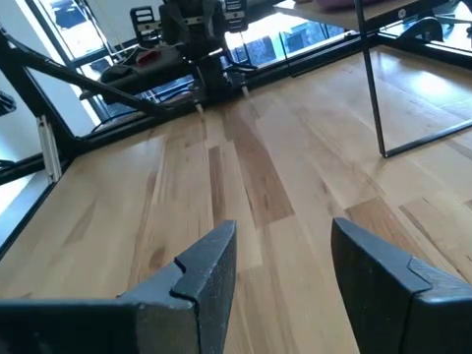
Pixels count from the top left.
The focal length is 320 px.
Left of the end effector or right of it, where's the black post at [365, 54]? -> Right
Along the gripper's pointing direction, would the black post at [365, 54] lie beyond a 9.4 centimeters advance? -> Yes
